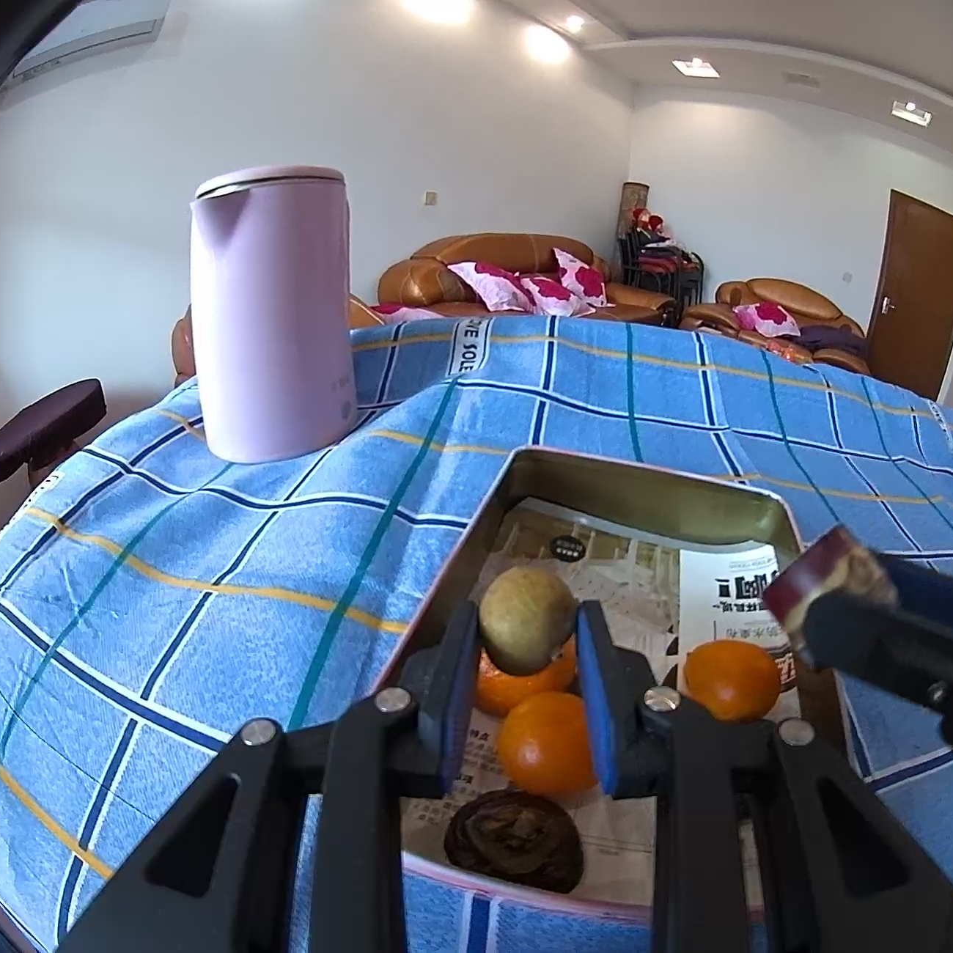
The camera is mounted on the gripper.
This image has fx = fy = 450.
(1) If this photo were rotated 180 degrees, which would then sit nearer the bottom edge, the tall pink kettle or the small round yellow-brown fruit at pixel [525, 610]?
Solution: the tall pink kettle
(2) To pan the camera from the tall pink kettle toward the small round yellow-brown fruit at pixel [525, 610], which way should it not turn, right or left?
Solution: left
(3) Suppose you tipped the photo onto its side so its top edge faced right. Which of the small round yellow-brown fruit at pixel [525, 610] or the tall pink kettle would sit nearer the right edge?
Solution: the tall pink kettle
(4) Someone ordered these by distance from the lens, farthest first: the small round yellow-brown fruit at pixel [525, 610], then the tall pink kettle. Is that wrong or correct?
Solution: wrong
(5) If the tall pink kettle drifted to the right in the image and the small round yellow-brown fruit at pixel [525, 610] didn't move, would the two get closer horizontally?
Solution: yes
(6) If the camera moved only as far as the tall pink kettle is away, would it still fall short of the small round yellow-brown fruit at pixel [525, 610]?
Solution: no
